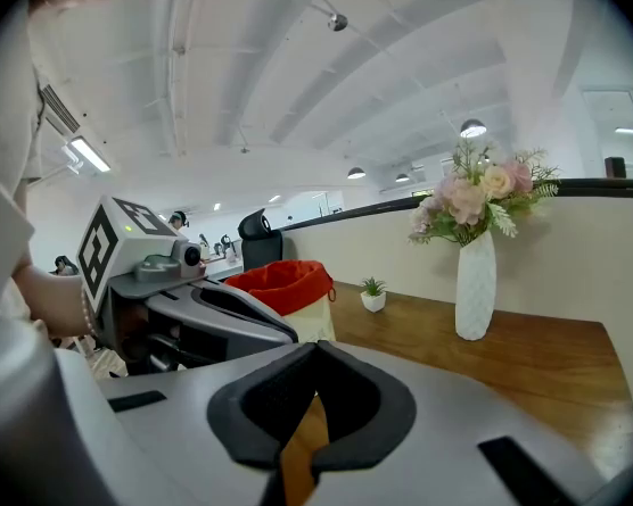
sensor-to-pixel column 241, row 173 distance: 4.03 m
camera-to-pixel column 405, row 262 distance: 0.46 m
depth reading for pixel column 188, row 192: 3.59 m
pixel column 220, row 188 compared to pixel column 353, row 164, nearer: pixel column 220, row 188
distance camera to pixel column 272, row 342: 0.10 m
